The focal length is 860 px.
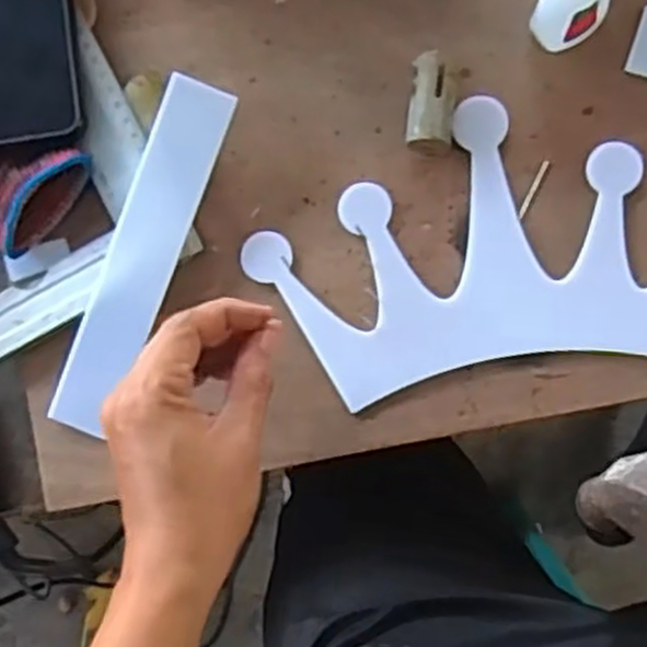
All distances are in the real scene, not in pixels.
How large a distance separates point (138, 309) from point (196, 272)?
0.040 metres

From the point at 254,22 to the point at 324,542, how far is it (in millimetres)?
322

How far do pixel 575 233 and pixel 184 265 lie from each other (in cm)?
22.5

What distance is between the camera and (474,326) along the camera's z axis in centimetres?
49.4

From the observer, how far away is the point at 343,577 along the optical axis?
0.520 m

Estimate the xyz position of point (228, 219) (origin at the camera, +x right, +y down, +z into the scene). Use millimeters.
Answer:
(-55, -59, 519)

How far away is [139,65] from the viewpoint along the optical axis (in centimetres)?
53.2

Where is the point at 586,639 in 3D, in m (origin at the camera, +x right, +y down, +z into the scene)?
(0.148, 0.178, 0.465)

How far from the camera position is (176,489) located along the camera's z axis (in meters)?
0.396

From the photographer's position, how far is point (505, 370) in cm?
49.5

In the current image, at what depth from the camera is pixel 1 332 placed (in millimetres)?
515

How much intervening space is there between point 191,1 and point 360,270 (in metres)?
0.194

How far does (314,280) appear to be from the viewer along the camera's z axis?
1.666 ft

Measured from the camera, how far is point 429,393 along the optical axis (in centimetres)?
49.7

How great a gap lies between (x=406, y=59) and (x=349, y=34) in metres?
0.037

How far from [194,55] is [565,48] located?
0.710 ft

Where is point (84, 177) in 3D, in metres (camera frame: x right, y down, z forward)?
(-0.139, -0.083, 0.522)

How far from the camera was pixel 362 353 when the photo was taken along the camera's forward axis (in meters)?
0.499
